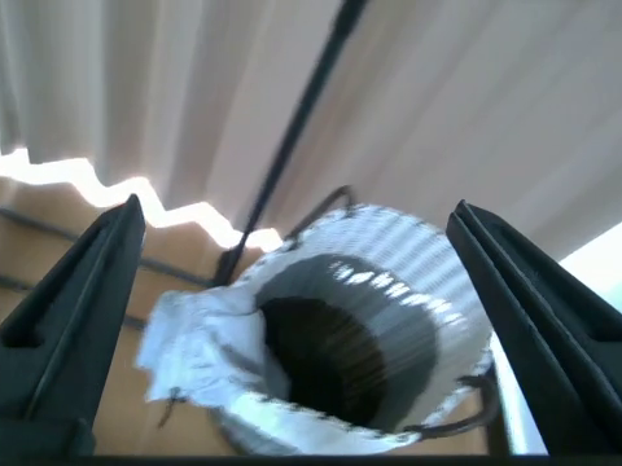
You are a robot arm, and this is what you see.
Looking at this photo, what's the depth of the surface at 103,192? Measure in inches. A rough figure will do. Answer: 39 inches.
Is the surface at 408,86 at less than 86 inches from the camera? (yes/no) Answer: Yes.
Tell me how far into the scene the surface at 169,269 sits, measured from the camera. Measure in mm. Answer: 956 millimetres.
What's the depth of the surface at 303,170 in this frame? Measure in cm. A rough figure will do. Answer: 103 centimetres.
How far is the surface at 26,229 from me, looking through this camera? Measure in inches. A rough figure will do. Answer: 34 inches.
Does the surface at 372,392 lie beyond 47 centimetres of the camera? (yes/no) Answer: Yes.
